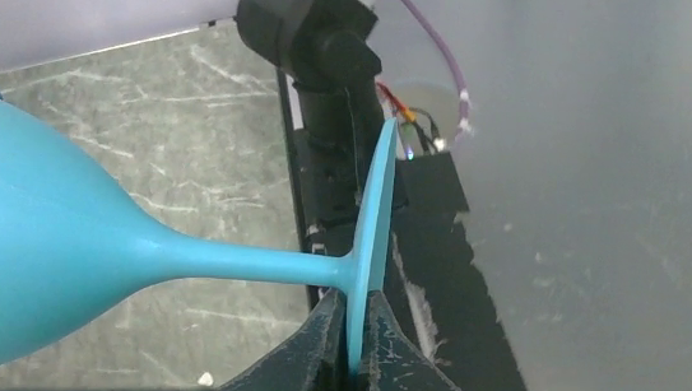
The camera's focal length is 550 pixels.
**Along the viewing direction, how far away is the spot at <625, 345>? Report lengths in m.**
About 0.317 meters.

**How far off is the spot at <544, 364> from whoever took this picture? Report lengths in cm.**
Somewhere near 31.7 centimeters.

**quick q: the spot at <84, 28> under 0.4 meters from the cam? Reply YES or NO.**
NO

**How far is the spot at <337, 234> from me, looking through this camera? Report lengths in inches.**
16.1 inches from the camera.

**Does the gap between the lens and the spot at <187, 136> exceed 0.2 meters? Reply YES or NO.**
YES

